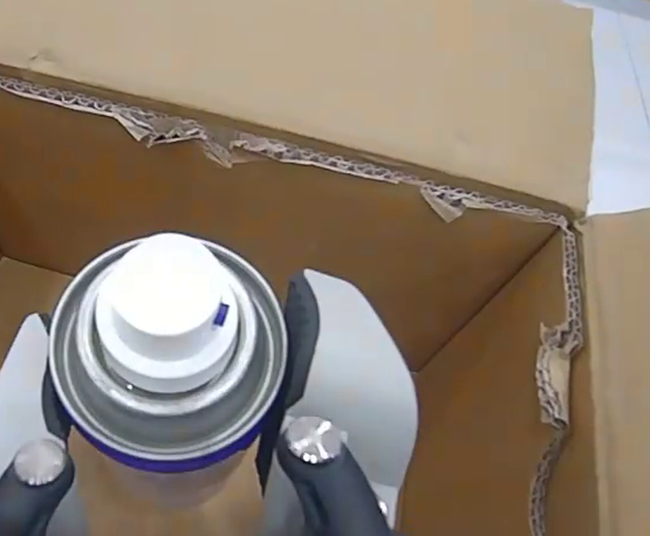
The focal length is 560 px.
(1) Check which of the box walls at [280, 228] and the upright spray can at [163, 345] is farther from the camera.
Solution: the box walls
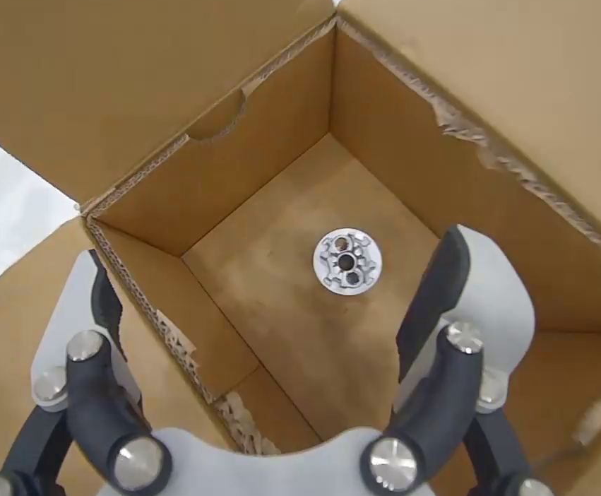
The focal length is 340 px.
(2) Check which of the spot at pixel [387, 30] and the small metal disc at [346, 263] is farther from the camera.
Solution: the small metal disc at [346, 263]
